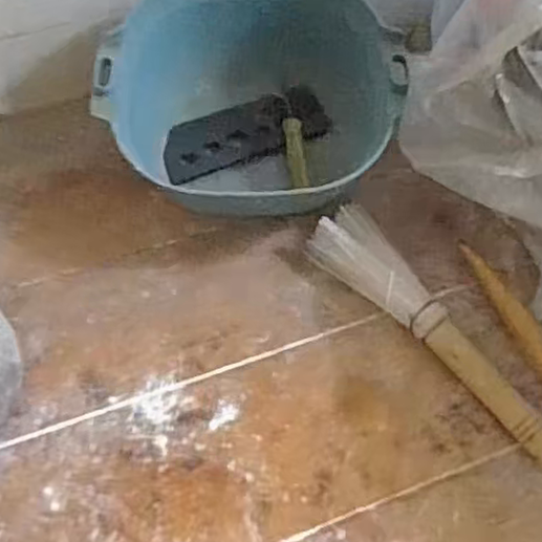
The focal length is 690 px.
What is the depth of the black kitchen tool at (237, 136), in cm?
67.6
